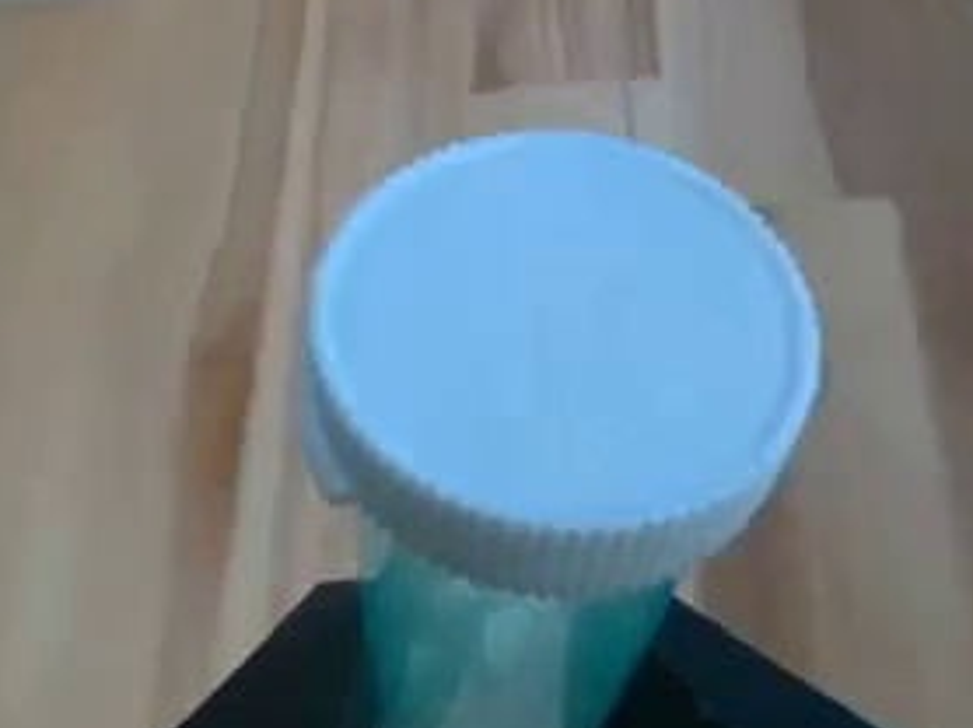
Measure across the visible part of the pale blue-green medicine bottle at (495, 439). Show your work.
Physical size ≈ 2.4 cm
Edges: (310, 312), (686, 570)
Size in the image = √((686 - 310)² + (570 - 312)²) = 456 px
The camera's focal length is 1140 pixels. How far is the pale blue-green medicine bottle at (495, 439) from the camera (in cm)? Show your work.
Depth = focal length × physical size / size in the image = 1140 × 2.4 / 456 = 6.0 cm
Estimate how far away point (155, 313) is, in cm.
25.6
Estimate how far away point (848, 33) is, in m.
0.256
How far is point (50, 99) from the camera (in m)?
0.298
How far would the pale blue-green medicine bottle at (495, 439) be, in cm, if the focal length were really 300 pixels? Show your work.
Depth = focal length × physical size / size in the image = 300 × 2.4 / 456 = 1.6 cm
